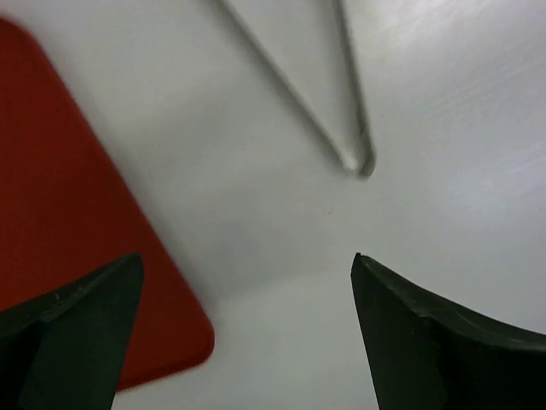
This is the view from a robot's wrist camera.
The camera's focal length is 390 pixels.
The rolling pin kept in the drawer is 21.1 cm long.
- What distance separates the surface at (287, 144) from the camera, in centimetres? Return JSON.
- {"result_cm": 27.6}
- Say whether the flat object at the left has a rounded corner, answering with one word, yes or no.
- Yes
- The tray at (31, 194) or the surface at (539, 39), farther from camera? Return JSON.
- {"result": "tray at (31, 194)"}
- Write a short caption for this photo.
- Gripper above a pale surface with a red item
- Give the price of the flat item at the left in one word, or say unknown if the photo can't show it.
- Unknown
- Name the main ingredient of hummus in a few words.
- Cooked chickpeas
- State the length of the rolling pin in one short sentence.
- The rolling pin is 21.1 cm long.
